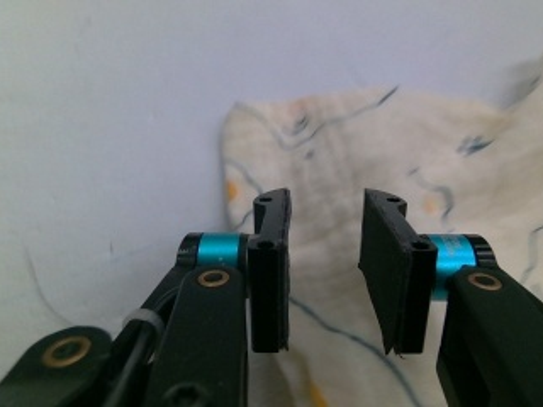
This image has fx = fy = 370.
camera depth of point <19, 309>: 10.7 centimeters
Euclidean distance point <19, 309> to the cloth at pixel <440, 153>: 15.6 centimeters
straight-line distance point <238, 144> to point <453, 153>: 9.0 centimeters
the cloth at pixel <440, 153> depth: 15.0 centimeters
point <319, 117> observed depth: 15.0 centimeters
point <403, 190>–point <319, 117> distance: 4.5 centimeters
